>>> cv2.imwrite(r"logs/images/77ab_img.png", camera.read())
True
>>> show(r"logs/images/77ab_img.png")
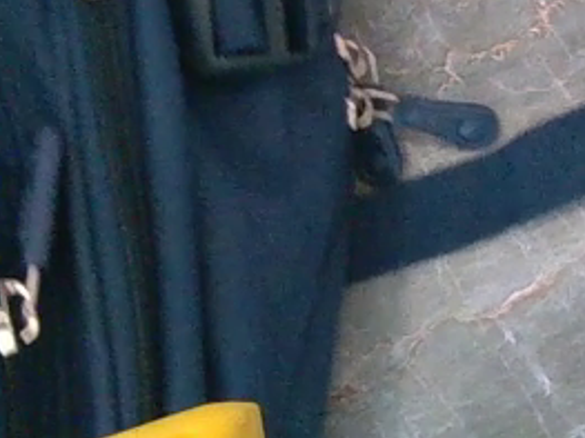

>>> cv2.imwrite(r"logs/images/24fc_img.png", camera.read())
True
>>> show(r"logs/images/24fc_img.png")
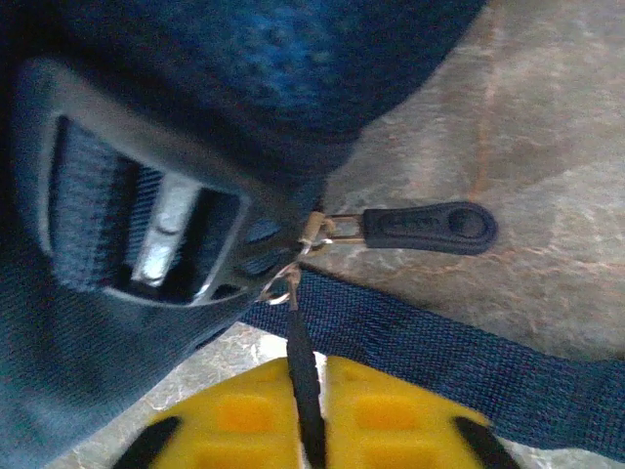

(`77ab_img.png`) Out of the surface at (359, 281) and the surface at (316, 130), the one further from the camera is the surface at (359, 281).
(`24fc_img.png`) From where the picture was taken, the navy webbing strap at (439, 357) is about 10 cm away.
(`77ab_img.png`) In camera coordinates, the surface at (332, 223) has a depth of 22 cm.
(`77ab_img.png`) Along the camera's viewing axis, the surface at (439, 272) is 24 cm out.
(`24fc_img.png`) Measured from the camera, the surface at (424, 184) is 9 cm away.
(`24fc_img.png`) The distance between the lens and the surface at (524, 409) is 9 cm.
